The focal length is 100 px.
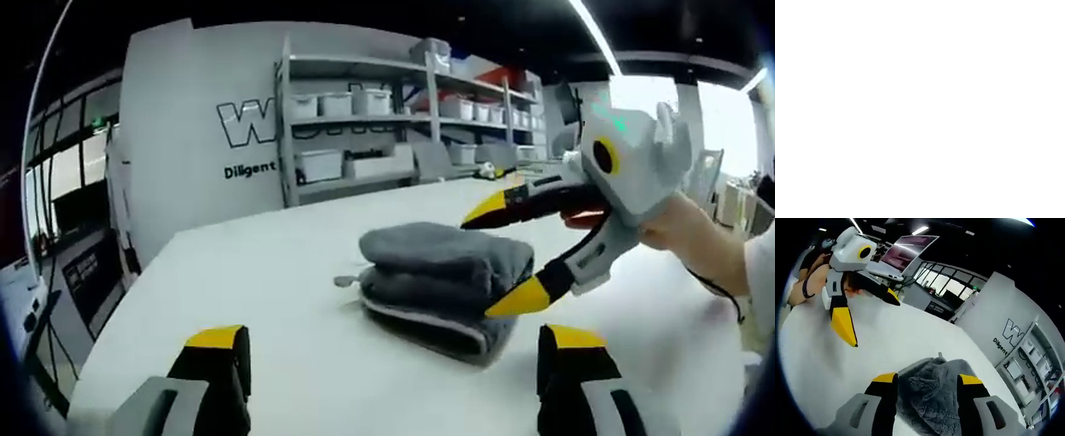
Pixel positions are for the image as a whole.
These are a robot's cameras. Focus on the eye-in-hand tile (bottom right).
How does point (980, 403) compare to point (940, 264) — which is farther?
point (940, 264)

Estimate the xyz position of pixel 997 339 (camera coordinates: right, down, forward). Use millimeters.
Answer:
(1792, 195, 1886)

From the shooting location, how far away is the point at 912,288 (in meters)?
2.59

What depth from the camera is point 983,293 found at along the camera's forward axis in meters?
2.13

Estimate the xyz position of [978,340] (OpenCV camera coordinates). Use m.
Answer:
(1.380, 0.228, 2.220)

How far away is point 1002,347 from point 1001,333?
34.9 cm

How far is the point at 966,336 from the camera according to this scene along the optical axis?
86.9 cm

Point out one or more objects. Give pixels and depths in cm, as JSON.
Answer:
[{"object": "towel", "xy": [929, 400], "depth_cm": 10.2}, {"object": "raised laptop screen", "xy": [906, 255], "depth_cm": 30.6}]

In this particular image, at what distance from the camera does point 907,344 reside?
27.4cm

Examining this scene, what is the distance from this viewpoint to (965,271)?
3.20 meters

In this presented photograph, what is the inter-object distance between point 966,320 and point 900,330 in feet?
8.09

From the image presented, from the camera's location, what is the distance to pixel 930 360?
0.22 m

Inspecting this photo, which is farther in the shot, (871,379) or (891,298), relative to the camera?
(891,298)

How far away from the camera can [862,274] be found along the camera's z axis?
133mm

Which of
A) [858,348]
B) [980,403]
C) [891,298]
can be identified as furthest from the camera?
[891,298]

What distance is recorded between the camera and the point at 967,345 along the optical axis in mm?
633

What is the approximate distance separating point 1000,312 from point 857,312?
8.845ft

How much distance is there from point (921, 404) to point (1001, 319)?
262.1cm
